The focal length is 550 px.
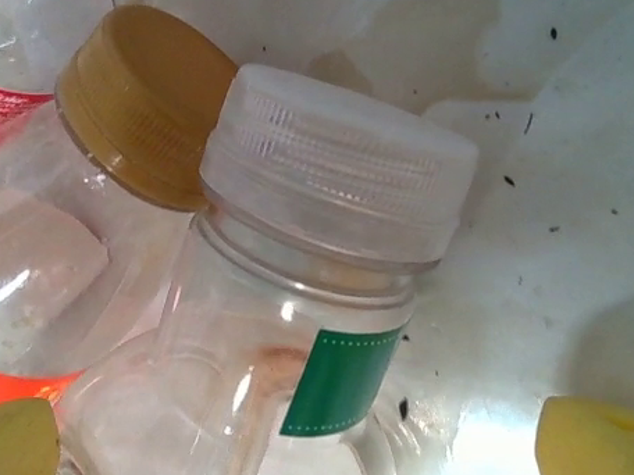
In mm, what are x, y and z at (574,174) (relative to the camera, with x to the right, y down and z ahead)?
(45, -11, 96)

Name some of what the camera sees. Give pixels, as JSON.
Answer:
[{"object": "clear white-capped bottle", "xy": [307, 338]}]

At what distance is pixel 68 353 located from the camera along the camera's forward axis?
11.6 cm

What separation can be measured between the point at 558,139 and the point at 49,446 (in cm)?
10.2

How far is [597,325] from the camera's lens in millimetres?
99

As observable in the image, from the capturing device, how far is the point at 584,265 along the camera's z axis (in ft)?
0.322

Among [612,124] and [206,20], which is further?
[206,20]

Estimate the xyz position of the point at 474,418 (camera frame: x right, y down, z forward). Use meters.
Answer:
(0.032, 0.037, 0.114)

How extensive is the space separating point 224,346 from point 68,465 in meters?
0.045

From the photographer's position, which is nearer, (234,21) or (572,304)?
(572,304)

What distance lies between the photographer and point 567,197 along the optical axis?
9.8 cm

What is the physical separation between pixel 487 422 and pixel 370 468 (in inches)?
1.21

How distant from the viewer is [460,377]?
114 millimetres

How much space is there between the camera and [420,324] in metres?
0.116

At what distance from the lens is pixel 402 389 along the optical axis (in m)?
0.121

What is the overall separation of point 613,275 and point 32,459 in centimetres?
10.1

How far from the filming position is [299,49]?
11.8cm
